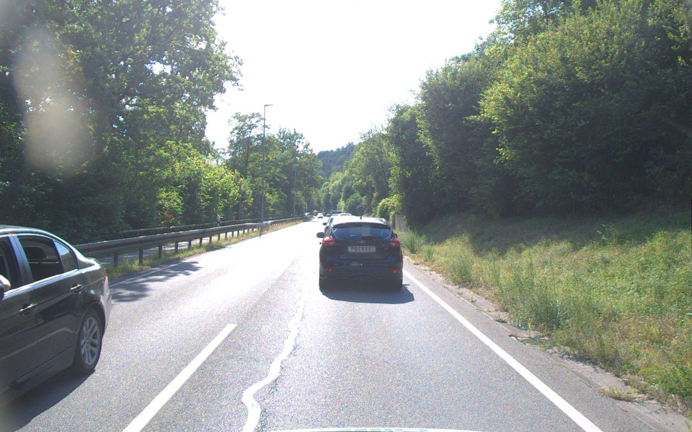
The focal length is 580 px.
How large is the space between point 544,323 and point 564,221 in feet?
31.9

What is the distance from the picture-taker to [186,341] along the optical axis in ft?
23.3

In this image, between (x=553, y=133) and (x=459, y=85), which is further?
(x=459, y=85)

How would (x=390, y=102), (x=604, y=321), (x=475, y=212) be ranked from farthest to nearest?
(x=390, y=102), (x=475, y=212), (x=604, y=321)

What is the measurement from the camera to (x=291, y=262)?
60.5 feet

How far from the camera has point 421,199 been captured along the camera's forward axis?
1353 inches

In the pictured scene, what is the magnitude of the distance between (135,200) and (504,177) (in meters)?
18.3

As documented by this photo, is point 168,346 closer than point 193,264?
Yes

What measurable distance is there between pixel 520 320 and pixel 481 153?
13.4 meters

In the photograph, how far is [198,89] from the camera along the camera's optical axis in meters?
30.4

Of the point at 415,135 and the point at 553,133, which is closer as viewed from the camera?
the point at 553,133

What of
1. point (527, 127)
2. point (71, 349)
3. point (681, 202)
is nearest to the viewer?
point (71, 349)

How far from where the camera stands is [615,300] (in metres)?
8.56

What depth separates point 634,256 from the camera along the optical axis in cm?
1032

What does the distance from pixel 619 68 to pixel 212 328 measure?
1137cm

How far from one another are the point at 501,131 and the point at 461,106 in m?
5.30

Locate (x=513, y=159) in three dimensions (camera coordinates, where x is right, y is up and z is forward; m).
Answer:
(5.03, 1.58, 18.15)

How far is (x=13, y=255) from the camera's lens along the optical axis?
655 cm

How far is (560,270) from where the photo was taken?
40.0ft

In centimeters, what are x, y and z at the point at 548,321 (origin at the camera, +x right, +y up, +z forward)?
(274, -144, 809)

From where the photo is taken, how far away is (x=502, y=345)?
22.5ft

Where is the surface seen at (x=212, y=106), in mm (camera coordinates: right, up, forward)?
(-6405, 4634, 26701)

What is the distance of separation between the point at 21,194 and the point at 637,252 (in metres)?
16.0
